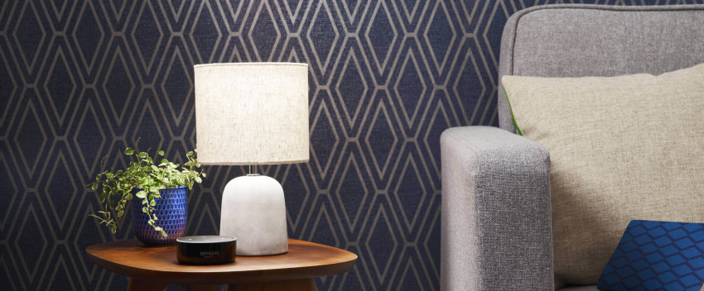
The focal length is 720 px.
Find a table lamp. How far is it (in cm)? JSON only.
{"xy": [253, 140], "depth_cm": 98.4}
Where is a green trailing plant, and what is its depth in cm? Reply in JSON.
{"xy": [143, 183], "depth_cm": 110.3}
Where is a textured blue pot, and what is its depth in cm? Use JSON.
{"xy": [165, 216], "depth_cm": 110.1}
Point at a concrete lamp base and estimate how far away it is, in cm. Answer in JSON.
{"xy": [255, 216], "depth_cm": 100.5}
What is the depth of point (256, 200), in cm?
100.9
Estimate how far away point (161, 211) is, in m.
1.10
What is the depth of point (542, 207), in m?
0.82
